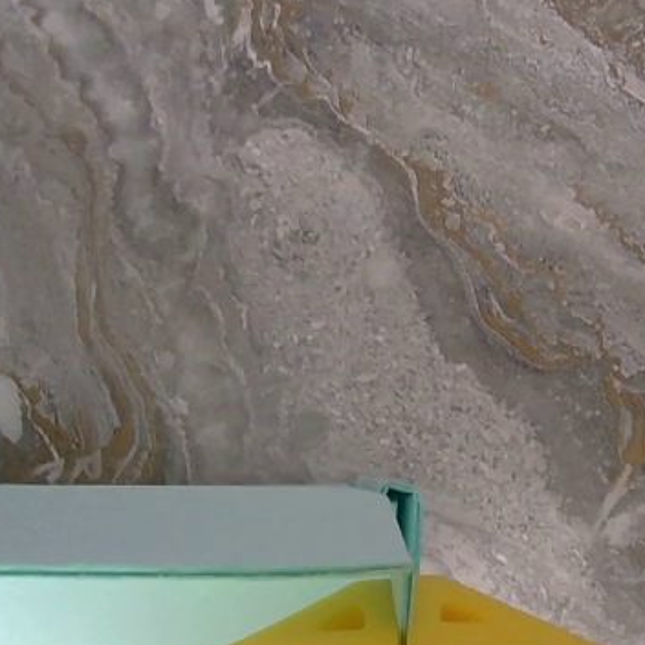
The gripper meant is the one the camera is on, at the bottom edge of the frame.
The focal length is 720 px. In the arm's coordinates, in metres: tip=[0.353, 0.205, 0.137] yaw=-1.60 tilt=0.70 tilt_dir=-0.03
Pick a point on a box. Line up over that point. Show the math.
Box: pixel (81, 587)
Going straight down, the gripper lands at: (398, 574)
Gap right in the image ≈ -0.042 m
Gap up in the image ≈ 0.005 m
Image right, in the arm's axes = (cos(yaw), sin(yaw)) = (cos(-1.60), sin(-1.60)) = (-0.029, -1.000)
Image up, in the arm's axes = (-sin(yaw), cos(yaw)) = (1.000, -0.029)
Move = gap right × image right + gap up × image up = -0.042 × (-0.029, -1.000) + 0.005 × (1.000, -0.029) = (0.006, 0.042) m
Target = tip + move = (0.353, 0.205) + (0.006, 0.042) = (0.359, 0.247) m
Distance to move = √(0.006² + 0.042²) = 0.042 m
Lined up before moving (within 0.02 m)? 0.042 ≥ 0.02, so no
